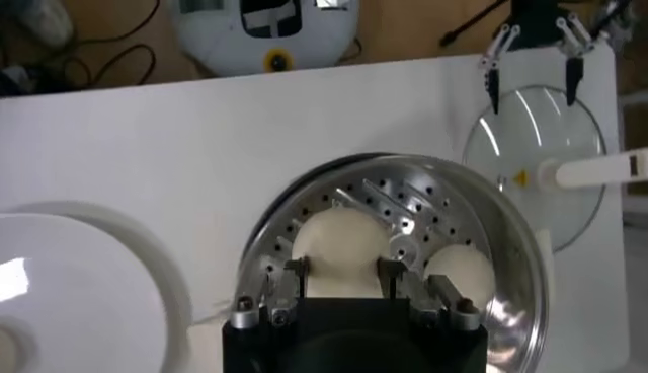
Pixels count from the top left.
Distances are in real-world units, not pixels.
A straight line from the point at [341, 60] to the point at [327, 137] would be 32.1 inches long.
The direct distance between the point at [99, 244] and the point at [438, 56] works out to 50.0 inches.
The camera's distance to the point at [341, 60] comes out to 47.5 inches.
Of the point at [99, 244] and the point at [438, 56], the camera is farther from the point at [438, 56].
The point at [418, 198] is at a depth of 14.1 inches.
